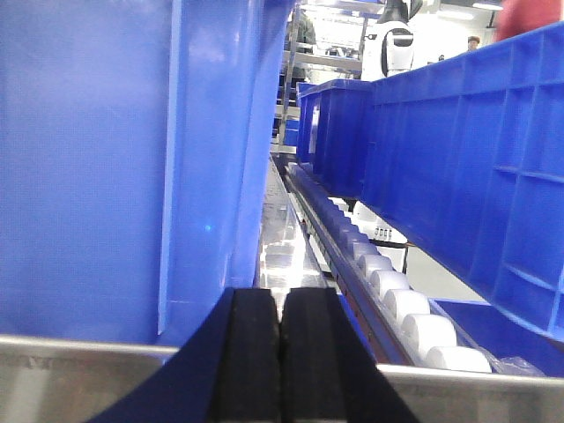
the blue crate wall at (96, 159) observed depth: 171 millimetres.
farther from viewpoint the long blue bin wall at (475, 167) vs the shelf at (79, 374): The long blue bin wall.
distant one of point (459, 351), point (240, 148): Point (459, 351).
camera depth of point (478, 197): 296 millimetres.
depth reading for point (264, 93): 205 millimetres.
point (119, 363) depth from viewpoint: 182 millimetres.
